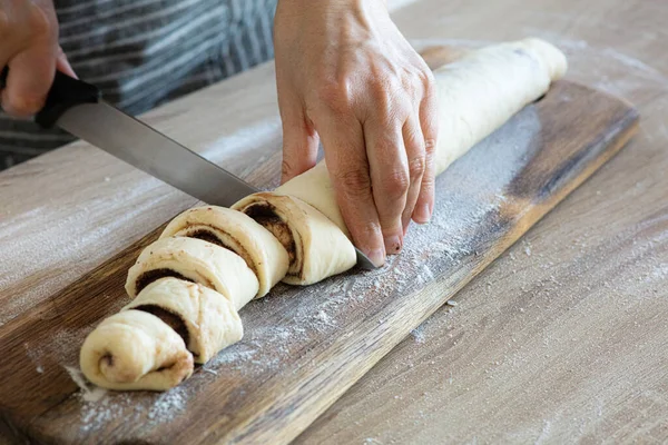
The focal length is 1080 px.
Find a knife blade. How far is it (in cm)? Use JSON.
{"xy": [154, 154], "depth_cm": 63.6}
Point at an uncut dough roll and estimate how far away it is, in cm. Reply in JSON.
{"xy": [462, 108], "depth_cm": 69.4}
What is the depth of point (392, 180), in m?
0.58
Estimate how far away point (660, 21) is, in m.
0.96
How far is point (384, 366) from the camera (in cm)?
56.9
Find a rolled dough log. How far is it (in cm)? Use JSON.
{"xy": [291, 226], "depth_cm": 58.5}
